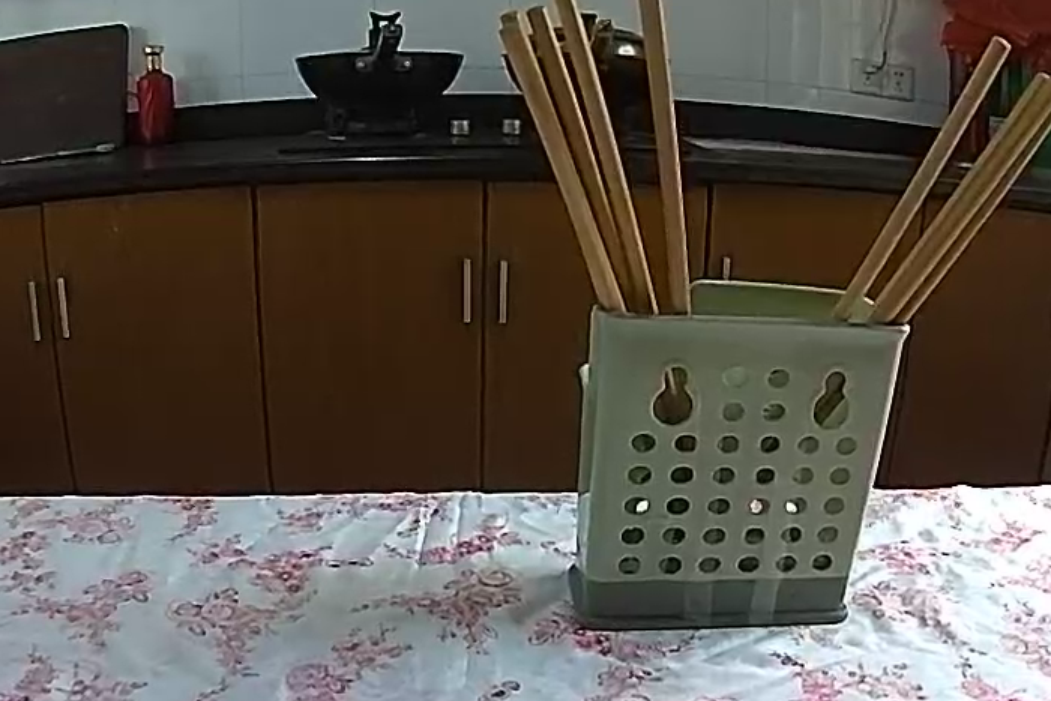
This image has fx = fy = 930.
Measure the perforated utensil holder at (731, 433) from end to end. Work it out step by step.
Actual span ≈ 15.4 cm
Endpoints: (726, 624), (750, 283)
Span in pixels = sqrt((750 - 726)^2 + (624 - 283)^2) = 342 px
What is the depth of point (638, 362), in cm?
35.3
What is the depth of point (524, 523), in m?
0.500
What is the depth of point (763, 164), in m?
1.461
